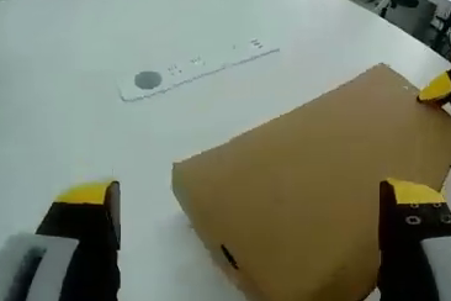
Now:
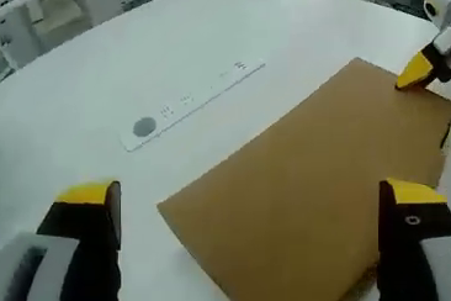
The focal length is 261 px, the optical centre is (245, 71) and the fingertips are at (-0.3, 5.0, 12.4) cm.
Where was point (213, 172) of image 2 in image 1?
[227, 145]
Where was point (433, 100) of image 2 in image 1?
[444, 121]
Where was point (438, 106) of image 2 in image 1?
[447, 128]
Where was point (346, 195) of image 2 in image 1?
[353, 194]
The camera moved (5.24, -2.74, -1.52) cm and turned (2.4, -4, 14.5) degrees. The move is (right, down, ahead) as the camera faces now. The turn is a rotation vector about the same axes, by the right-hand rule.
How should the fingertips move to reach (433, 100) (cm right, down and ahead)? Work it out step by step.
Same point in image 1: (444, 121)
Lens distortion: too large to triangulate
Depth ≈ 24.5 cm
Right of the camera ≈ 21.9 cm
Down from the camera ≈ 3.4 cm
Offset = (right, down, depth) - fingertips = (21.9, 3.4, 24.5) - (-0.3, 5.0, 12.4) = (22.2, -1.6, 12.1) cm
Would closing now pinch that exact spot? no
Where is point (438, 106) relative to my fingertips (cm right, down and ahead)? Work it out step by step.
Same point in image 1: (447, 128)
Lens distortion: too large to triangulate
Depth ≈ 23.5 cm
Right of the camera ≈ 21.9 cm
Down from the camera ≈ 4.0 cm
Offset = (right, down, depth) - fingertips = (21.9, 4.0, 23.5) - (-0.3, 5.0, 12.4) = (22.2, -1.0, 11.1) cm
Would closing now pinch that exact spot? no
